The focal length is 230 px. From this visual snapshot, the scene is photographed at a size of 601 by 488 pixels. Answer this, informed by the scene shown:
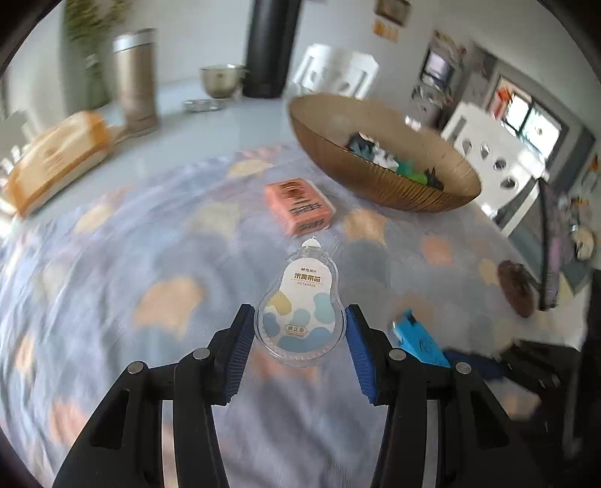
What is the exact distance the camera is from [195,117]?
357 millimetres

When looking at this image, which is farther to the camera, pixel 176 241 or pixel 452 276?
pixel 452 276

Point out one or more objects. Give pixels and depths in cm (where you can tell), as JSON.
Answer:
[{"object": "ribbed brown bowl", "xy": [383, 184], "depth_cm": 18.2}, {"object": "pink box", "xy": [298, 206], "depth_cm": 19.9}, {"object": "patterned cloth", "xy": [150, 244], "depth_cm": 17.1}, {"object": "clear pear-shaped correction tape", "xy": [304, 285]}]

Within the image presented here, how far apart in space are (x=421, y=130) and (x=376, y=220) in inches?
8.74

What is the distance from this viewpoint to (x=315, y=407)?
0.12 m

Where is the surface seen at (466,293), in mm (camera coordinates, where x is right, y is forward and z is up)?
(179, 194, -45)

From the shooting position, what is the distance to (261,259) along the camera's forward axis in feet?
0.60

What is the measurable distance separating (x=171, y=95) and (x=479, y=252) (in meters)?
0.78

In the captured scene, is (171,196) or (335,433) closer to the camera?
(335,433)

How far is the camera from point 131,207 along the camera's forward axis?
0.19m

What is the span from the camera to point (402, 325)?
6.09 inches

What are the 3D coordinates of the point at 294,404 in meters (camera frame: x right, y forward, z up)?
(-0.002, 0.119, -0.094)

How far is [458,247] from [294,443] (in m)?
0.27

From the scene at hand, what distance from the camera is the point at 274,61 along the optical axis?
1.273 feet

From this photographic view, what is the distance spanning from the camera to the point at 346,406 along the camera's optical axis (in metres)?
0.12

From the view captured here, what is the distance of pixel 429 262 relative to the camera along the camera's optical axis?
0.21m

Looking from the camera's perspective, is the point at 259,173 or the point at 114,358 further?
the point at 259,173

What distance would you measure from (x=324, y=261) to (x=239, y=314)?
6.0 cm
